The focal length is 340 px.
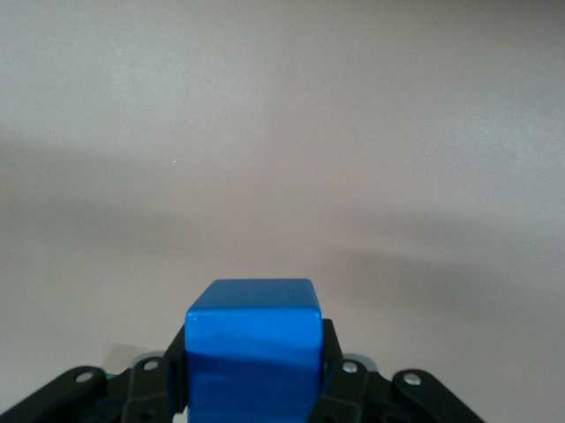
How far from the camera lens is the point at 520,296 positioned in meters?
0.43

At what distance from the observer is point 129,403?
93 millimetres

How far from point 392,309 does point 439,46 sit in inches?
12.64

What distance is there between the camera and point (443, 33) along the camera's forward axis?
37.3 centimetres

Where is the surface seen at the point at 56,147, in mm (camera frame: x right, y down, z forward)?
(-292, -84, 432)

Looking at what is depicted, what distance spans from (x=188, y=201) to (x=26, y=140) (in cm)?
22.2

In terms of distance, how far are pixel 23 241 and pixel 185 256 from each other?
0.23 meters

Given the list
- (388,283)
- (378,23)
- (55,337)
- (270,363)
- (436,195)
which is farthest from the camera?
(55,337)

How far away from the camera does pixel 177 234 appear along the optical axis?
0.45 meters

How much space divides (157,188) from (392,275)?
31.9 centimetres

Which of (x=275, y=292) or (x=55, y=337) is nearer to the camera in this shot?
(x=275, y=292)

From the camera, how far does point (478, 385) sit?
459 millimetres

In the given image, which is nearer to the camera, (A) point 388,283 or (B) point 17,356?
(A) point 388,283

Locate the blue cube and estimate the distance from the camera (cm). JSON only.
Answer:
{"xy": [253, 352], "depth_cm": 12.0}

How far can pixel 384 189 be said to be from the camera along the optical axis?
41.3 cm

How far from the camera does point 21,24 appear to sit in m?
0.40

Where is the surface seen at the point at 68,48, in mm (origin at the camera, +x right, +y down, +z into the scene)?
(-259, -198, 405)

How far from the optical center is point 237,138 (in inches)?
16.26
